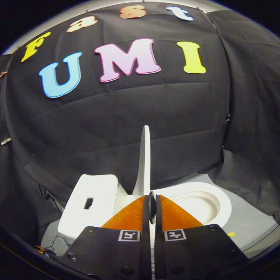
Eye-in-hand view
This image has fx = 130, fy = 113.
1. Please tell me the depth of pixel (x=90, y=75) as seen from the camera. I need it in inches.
24.8 inches
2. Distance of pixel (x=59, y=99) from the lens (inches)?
26.3 inches
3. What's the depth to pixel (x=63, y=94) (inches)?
26.0 inches
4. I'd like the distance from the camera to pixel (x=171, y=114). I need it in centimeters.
79.1 centimeters
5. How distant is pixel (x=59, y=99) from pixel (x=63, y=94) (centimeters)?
4.6 centimeters
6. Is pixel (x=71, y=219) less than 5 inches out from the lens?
Nope
